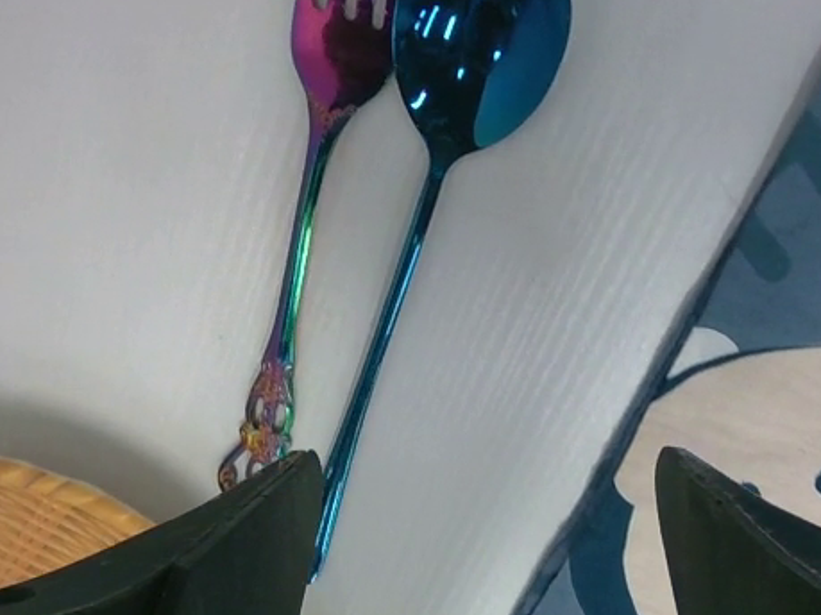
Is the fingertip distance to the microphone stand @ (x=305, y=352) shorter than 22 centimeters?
not in view

